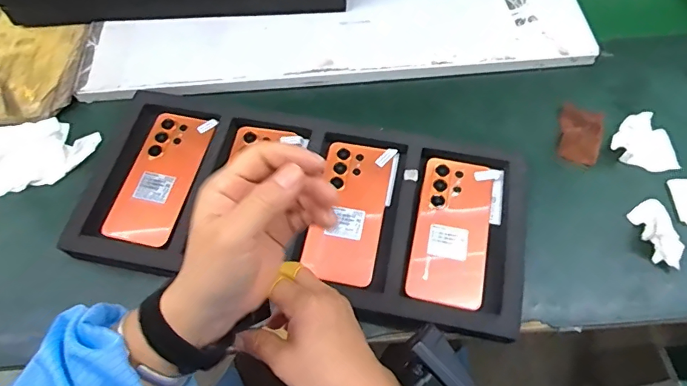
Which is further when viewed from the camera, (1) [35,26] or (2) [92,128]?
(1) [35,26]

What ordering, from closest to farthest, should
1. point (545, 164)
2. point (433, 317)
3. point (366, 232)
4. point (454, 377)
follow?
point (454, 377), point (433, 317), point (366, 232), point (545, 164)

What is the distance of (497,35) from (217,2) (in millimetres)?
396

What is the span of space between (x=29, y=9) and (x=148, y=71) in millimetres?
202

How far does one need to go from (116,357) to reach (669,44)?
77.1 centimetres

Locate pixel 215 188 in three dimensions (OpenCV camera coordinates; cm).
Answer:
(-8.4, -0.3, 30.9)

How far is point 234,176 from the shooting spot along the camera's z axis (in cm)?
30.8

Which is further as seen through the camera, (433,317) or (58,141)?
(58,141)

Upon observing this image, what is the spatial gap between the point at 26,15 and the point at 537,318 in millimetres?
771

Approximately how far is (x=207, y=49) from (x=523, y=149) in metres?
0.439

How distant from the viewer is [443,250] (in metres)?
0.509

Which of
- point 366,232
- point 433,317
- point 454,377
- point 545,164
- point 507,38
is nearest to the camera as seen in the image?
point 454,377

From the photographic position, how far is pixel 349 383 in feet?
1.159

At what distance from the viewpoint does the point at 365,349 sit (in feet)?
1.211

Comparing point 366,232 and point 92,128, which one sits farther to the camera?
point 92,128

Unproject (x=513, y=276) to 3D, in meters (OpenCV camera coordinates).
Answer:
(0.177, 0.087, 0.490)

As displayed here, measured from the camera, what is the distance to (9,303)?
20.70 inches

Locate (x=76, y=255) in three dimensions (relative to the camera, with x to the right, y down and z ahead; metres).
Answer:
(-0.294, 0.069, 0.518)

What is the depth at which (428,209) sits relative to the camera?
1.739ft

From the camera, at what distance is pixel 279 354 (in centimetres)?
36.3

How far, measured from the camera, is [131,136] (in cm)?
57.1

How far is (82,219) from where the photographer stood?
52.0 centimetres

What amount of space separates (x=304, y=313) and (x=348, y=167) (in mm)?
231
